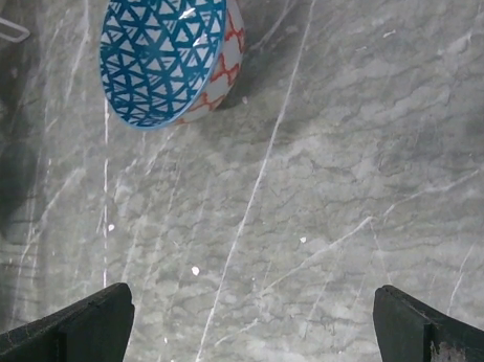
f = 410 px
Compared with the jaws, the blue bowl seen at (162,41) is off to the left.
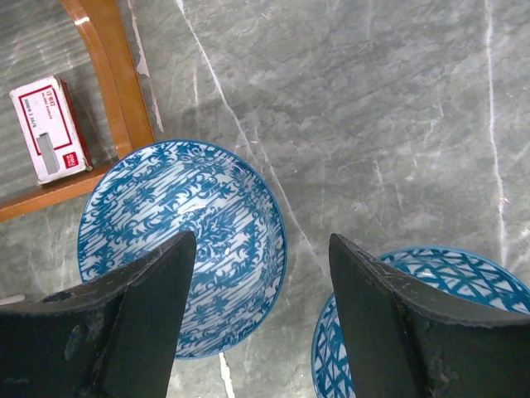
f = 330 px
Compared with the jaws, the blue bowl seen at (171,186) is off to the left.
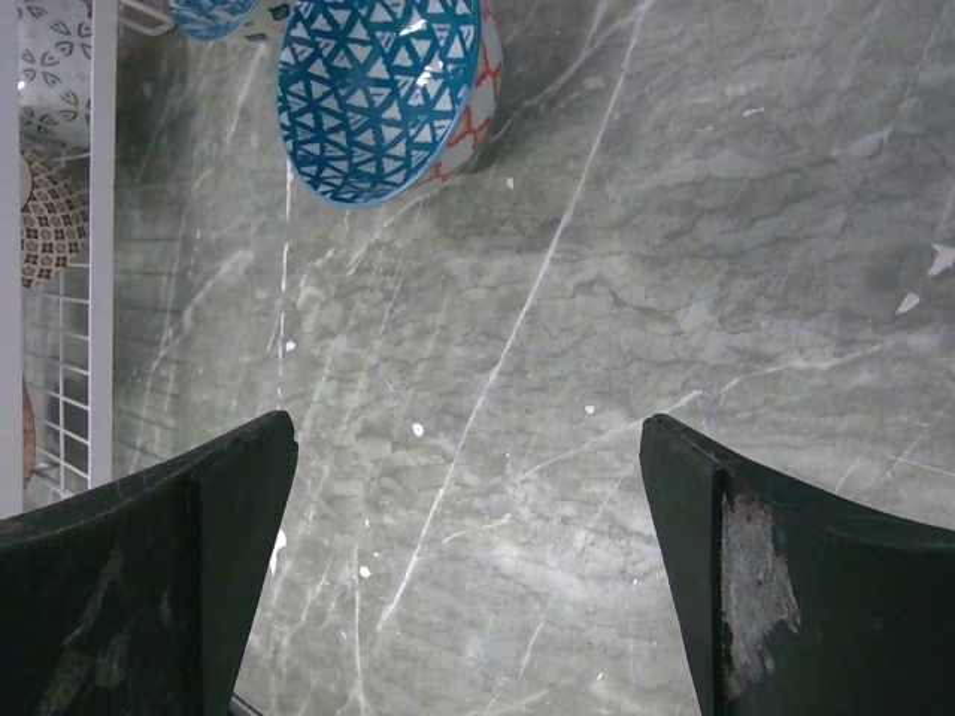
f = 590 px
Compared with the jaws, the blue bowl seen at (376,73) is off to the left.
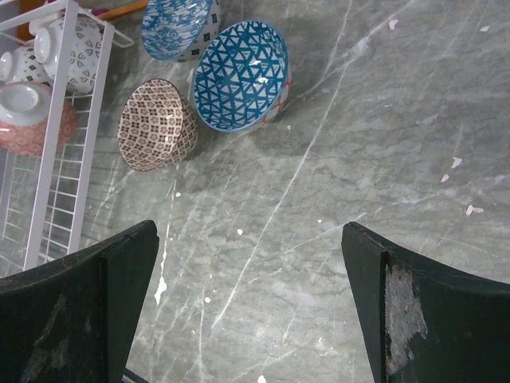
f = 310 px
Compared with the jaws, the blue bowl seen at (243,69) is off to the left.
